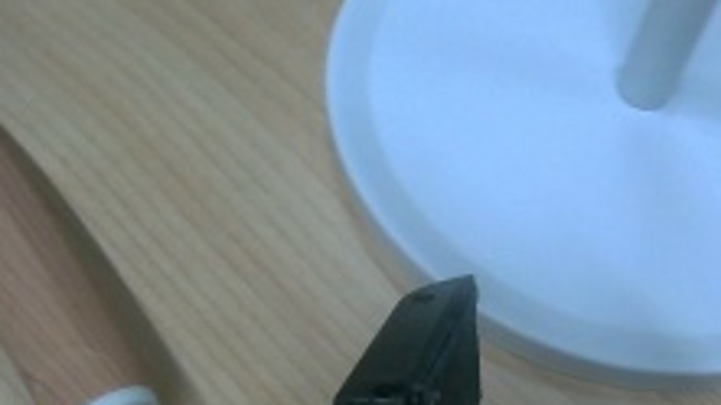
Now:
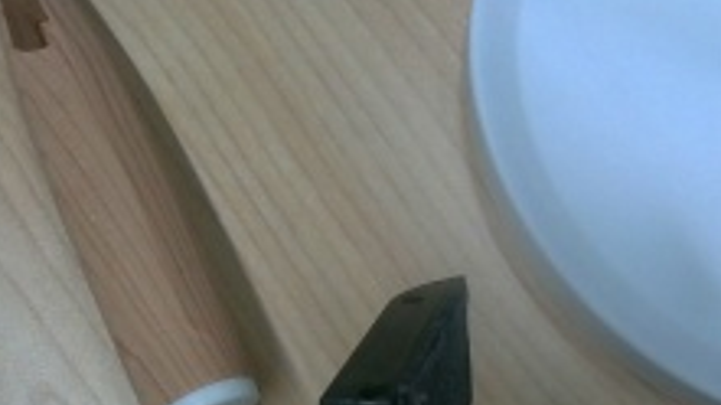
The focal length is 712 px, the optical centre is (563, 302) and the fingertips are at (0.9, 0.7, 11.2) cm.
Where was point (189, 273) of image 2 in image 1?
[86, 307]
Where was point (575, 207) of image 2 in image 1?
[437, 219]
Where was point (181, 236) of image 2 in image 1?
[76, 279]
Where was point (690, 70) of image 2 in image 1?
[524, 94]
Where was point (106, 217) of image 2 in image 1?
[6, 271]
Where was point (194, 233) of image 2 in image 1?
[91, 280]
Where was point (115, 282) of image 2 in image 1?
[17, 322]
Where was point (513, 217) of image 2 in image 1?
[384, 236]
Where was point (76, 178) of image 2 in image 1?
out of view
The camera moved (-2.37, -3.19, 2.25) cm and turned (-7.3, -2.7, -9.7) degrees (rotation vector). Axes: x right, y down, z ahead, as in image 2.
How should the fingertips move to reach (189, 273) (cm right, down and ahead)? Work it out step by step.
Same point in image 1: (86, 307)
Lens distortion: small
Without the rotation = (86, 307) rotated by (7.3, 2.7, 9.7) degrees = (140, 141)
Parallax in y = 141 − 273 = -132 px
Pixels from centre = 141 − 302 = -161 px
Depth = (focal length × move down − pixels from centre × move ahead) / parallax = (712 × (-3.19) − (-161) × 2.25) / (-132) = (-2271.28 − (-362.25)) / (-132) = -1909.03 / (-132) = 14.5 cm
Right of the camera = (x − centre x) × depth / focal length = (189 − 563) × 14.5 / 712 = -7.6 cm
Down from the camera = (y − centre y) × depth / focal length = (273 − 302) × 14.5 / 712 = -0.6 cm
Offset = (right, down, depth) − fingertips = (-7.6, -0.6, 14.5) − (0.9, 0.7, 11.2) = (-8.5, -1.3, 3.3) cm
Between the fingers? no
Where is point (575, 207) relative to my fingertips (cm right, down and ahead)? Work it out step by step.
Same point in image 1: (437, 219)
Lens distortion: small
Without the rotation = (437, 219) rotated by (7.3, 2.7, 9.7) degrees = (492, 109)
Parallax in y = 109 − 207 = -98 px
Pixels from centre = 109 − 302 = -193 px
Depth = (focal length × move down − pixels from centre × move ahead) / parallax = (712 × (-3.19) − (-193) × 2.25) / (-98) = (-2271.28 − (-434.25)) / (-98) = -1837.03 / (-98) = 18.7 cm
Right of the camera = (x − centre x) × depth / focal length = (575 − 563) × 18.7 / 712 = 0.3 cm
Down from the camera = (y − centre y) × depth / focal length = (207 − 302) × 18.7 / 712 = -2.5 cm
Offset = (right, down, depth) − fingertips = (0.3, -2.5, 18.7) − (0.9, 0.7, 11.2) = (-0.6, -3.2, 7.5) cm
Between the fingers? no
